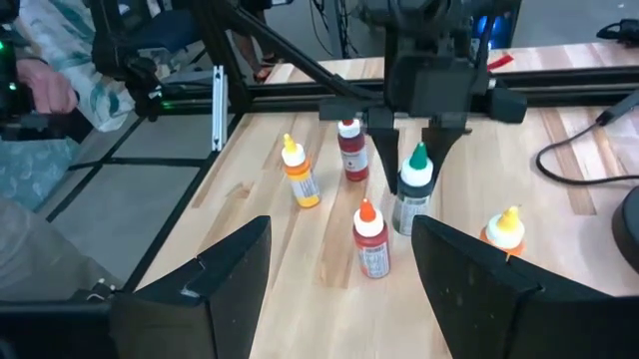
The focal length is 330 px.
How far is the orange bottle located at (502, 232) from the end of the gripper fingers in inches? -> Around 8.5 inches.
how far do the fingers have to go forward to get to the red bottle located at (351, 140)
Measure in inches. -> Around 12.4 inches.
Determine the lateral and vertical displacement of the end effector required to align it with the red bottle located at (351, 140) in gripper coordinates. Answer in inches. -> 1.3 inches to the right, 1.9 inches down.
